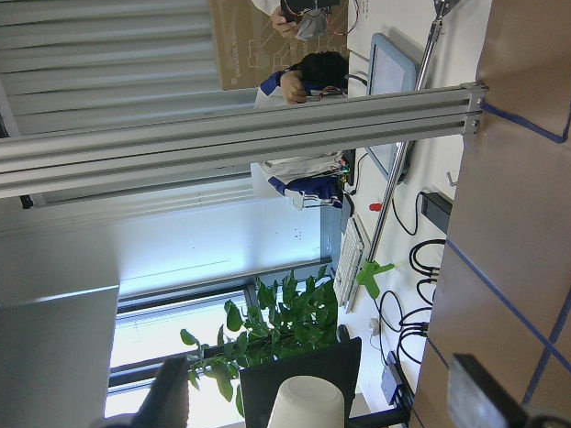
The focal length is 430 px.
the spot at pixel 168,389 z distance from camera: 123 mm
the spot at pixel 537,143 z distance from camera: 500 mm
the spot at pixel 495,218 z distance from camera: 597 mm
the spot at pixel 477,135 z distance from camera: 597 mm
the spot at pixel 510,331 z distance from camera: 606 mm
